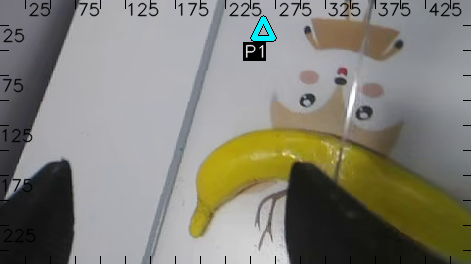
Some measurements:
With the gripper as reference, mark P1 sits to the right.
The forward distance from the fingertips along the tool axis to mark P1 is 25.7 cm.
